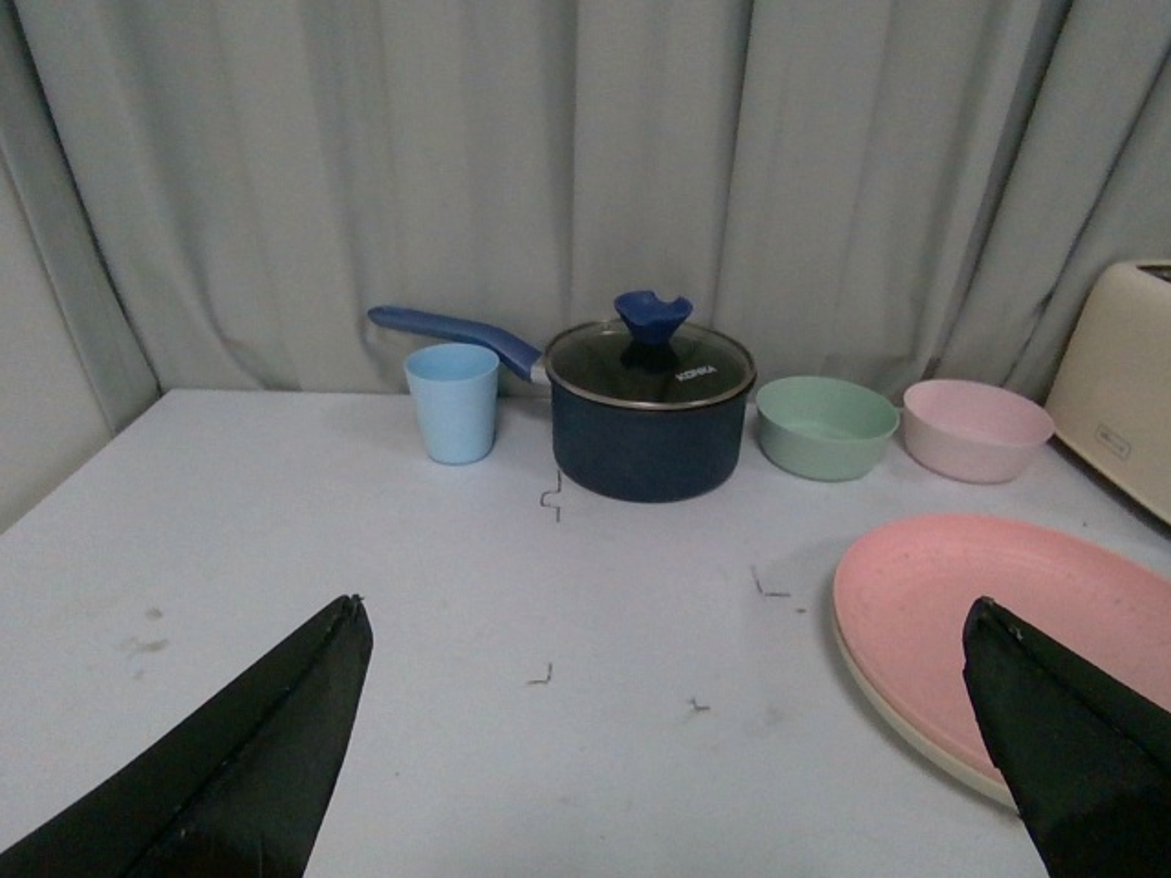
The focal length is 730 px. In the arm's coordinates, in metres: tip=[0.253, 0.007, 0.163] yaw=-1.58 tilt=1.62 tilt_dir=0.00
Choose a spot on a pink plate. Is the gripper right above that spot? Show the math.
Pink plate: pixel (908, 580)
Spot straight below the gripper: below the image
Offset right in the image ≈ 0.210 m
Offset up in the image ≈ 0.302 m
Image right, in the arm's axes = (cos(yaw), sin(yaw)) = (cos(-1.58), sin(-1.58)) = (-0.009, -1.000)
Image up, in the arm's axes = (-sin(yaw), cos(yaw)) = (1.000, -0.009)
Move = offset right · image right + offset up · image up = 0.210 · (-0.009, -1.000) + 0.302 · (1.000, -0.009) = (0.300, -0.213) m
New position = tip + move = (0.253, 0.007) + (0.300, -0.213) = (0.553, -0.206) m
Distance to move = √(0.300² + (-0.213)²) = 0.368 m
Lined up (within 0.02 m)? 0.368 ≥ 0.02, so no
